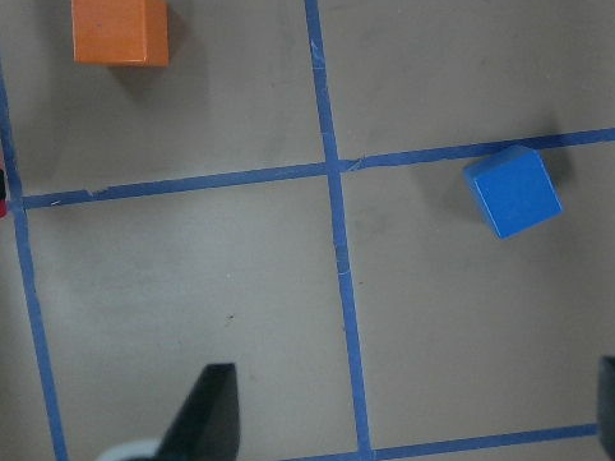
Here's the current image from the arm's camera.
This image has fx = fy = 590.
Input: What is the lateral distance, with direction, from the gripper tips to the blue block?
(a) 3 in left
(b) 3 in right
Output: b
Input: Moving forward 4 in along where it's aimed, does the hand stay short of the blue block?
(a) Yes
(b) No
Output: a
